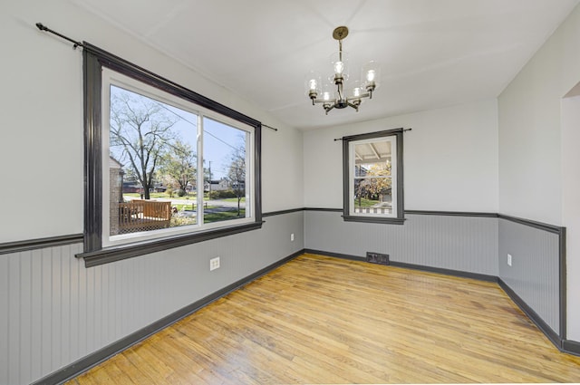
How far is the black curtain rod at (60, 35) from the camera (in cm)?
149.2
